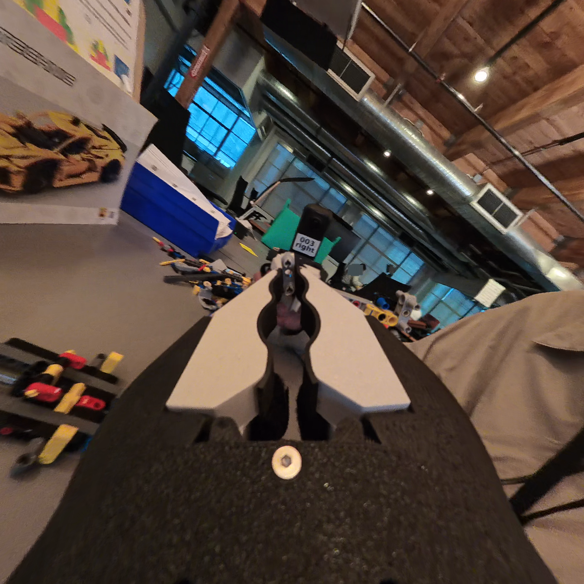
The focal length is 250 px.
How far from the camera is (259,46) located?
4.385 metres

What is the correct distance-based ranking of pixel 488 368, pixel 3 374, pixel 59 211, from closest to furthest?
1. pixel 3 374
2. pixel 59 211
3. pixel 488 368

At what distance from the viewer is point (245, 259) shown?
2.820ft

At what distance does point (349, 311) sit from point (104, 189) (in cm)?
45.1

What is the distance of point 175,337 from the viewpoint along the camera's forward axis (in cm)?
29.0

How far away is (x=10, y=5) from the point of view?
186 millimetres

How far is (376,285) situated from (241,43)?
5528 millimetres

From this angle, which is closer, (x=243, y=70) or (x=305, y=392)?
(x=305, y=392)

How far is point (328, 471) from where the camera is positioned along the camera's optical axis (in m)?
0.048

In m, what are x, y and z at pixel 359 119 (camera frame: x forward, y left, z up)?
(3.376, -0.937, 2.383)

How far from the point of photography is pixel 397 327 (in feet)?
0.517

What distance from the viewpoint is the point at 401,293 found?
161mm

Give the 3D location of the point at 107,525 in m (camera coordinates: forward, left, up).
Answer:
(0.042, 0.031, -0.040)

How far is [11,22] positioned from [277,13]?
750mm

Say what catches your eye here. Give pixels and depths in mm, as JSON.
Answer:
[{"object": "blue bin", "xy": [170, 202], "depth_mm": 504}, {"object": "grey beam assembly", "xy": [406, 311], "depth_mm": 159}]

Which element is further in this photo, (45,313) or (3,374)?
(45,313)

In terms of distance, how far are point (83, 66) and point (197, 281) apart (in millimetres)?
282

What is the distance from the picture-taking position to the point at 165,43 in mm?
4480
